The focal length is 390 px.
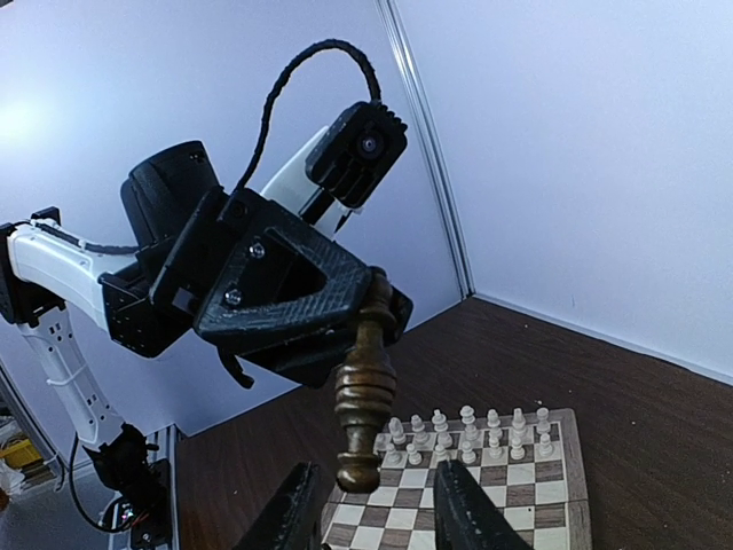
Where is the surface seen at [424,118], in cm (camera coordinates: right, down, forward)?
(11.4, -33.4, 80.0)

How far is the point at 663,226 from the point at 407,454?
1.505ft

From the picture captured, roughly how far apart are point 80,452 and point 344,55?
3.158 feet

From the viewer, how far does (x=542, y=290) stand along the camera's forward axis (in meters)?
0.70

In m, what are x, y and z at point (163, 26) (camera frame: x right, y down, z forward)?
(-0.386, -0.452, 0.548)

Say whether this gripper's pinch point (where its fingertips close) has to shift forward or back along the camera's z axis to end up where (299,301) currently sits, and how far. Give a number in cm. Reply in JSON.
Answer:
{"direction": "forward", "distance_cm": 3.3}

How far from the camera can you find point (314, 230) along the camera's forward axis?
0.462ft

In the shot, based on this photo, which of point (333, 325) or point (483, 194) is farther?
point (483, 194)

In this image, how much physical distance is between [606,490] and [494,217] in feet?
1.83

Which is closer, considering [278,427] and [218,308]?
[218,308]

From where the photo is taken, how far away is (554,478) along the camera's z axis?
337 millimetres

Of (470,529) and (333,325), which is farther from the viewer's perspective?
(333,325)

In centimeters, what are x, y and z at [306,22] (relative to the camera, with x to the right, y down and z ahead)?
(-13.1, -50.0, 66.3)

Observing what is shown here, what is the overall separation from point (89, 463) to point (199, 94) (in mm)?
751

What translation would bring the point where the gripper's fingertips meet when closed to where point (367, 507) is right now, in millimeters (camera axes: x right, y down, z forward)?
(-7, 208, 288)

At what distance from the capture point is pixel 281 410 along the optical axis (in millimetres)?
653

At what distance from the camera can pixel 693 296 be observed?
41.1 centimetres

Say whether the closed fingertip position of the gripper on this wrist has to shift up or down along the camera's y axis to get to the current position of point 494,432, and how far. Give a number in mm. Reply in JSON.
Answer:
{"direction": "down", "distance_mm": 137}

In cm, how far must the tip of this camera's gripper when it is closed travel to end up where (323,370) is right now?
6.5

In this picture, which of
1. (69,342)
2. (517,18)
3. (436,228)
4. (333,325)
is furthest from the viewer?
(436,228)

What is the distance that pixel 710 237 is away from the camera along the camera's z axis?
36.5cm

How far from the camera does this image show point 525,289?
74.7 cm

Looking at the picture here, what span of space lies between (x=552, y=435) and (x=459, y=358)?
0.895 feet

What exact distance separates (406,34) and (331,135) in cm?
72.7

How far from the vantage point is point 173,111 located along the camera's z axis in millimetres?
592

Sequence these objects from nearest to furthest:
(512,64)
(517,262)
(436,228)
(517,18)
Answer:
(517,18) → (512,64) → (517,262) → (436,228)

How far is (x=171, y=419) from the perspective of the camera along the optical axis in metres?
0.68
